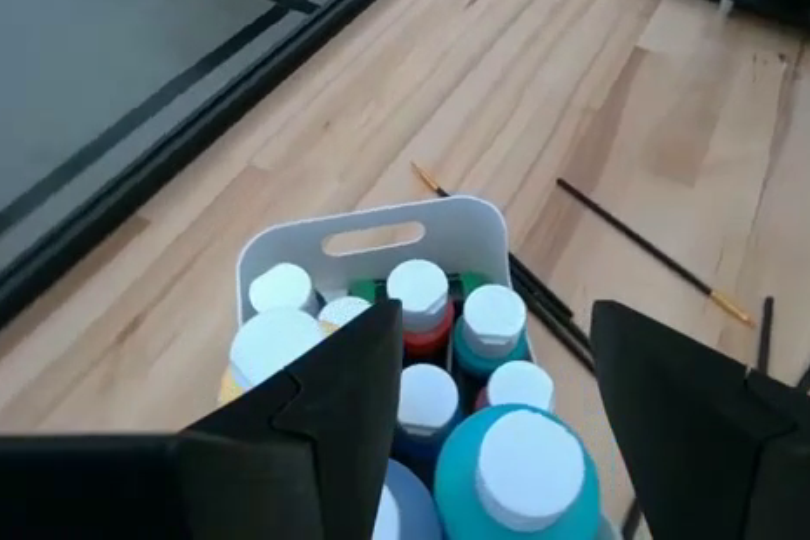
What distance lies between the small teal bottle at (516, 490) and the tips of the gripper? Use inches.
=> Distance is 2.2 inches.
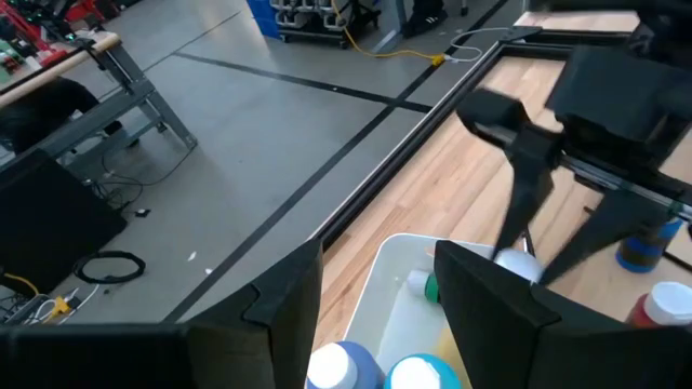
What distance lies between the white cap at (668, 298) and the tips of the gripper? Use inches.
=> Distance is 10.2 inches.
